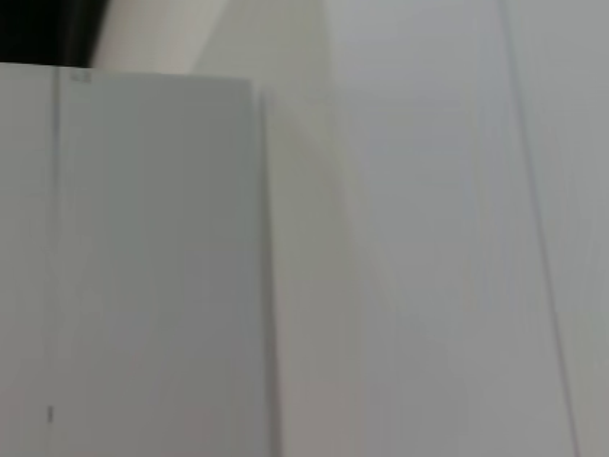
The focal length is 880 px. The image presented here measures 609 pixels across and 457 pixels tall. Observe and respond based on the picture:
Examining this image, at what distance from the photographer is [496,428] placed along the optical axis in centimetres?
81.3

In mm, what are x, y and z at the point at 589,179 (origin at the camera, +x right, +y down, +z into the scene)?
(224, -39, 697)

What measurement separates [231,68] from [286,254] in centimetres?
45.8

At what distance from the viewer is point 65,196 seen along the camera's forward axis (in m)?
1.423

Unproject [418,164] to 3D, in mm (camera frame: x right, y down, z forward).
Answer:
(122, -69, 943)

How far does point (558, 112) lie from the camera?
73.0 cm

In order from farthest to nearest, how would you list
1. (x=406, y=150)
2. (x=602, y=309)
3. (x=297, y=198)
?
(x=297, y=198) > (x=406, y=150) > (x=602, y=309)

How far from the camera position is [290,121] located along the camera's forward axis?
1.377 metres

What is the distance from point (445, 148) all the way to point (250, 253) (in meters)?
0.644

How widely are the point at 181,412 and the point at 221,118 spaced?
1.651 feet

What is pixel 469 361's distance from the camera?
855 mm

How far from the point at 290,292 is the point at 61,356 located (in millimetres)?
368

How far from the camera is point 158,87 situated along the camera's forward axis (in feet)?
4.961

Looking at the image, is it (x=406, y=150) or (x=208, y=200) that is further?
(x=208, y=200)

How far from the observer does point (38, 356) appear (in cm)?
135.6

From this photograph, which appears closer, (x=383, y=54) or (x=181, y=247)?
(x=383, y=54)

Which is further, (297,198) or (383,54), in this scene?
(297,198)

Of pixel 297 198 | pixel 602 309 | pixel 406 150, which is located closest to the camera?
pixel 602 309

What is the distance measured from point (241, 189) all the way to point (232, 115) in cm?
13.6

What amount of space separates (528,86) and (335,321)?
521 mm

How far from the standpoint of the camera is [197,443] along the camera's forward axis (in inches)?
54.64

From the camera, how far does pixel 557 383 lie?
73.3cm

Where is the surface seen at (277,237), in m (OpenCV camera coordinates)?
(-0.044, 0.014, 1.438)
